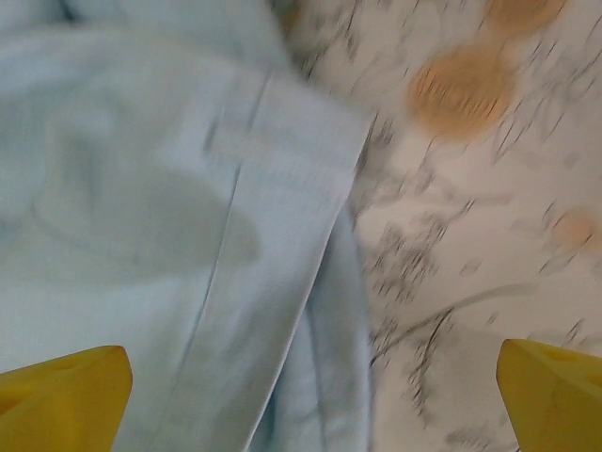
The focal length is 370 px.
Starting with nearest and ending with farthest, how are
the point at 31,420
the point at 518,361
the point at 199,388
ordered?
the point at 31,420 < the point at 518,361 < the point at 199,388

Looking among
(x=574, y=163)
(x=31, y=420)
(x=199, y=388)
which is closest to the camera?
(x=31, y=420)

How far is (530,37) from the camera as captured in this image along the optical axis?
5.29 inches

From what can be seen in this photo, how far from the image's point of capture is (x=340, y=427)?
149mm

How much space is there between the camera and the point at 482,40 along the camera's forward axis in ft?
0.463

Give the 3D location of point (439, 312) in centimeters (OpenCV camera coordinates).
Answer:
(5.1, 3.2, 13.8)

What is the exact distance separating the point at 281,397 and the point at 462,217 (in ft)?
0.347

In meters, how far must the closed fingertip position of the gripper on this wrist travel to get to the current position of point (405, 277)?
0.065

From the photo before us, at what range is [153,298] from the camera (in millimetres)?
152

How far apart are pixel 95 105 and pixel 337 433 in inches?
6.70

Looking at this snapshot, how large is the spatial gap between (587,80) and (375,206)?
85mm

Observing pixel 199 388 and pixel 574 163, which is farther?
pixel 199 388

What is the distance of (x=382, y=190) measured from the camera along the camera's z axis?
0.497ft

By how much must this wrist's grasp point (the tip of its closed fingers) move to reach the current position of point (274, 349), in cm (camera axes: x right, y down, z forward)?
(-1.4, 1.5, 5.2)

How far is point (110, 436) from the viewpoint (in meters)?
0.087

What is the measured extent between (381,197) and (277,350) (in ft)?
0.246

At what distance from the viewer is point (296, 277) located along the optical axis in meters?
0.146

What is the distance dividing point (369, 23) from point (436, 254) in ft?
0.347

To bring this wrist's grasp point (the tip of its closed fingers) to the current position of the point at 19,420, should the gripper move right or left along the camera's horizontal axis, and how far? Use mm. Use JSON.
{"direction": "left", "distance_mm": 50}

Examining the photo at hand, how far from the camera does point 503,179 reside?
0.437 ft

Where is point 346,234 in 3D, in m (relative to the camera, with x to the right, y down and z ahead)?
(0.018, 0.004, 0.156)

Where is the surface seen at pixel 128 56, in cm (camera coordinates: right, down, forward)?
(-7.3, -7.1, 15.2)

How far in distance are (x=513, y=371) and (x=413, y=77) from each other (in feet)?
0.380

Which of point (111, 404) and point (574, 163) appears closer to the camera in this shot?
point (111, 404)

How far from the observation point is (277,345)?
0.146 m

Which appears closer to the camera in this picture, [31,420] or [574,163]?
[31,420]

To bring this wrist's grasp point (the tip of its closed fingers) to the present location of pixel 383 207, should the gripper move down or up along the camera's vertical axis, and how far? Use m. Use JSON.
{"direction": "up", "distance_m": 0.042}
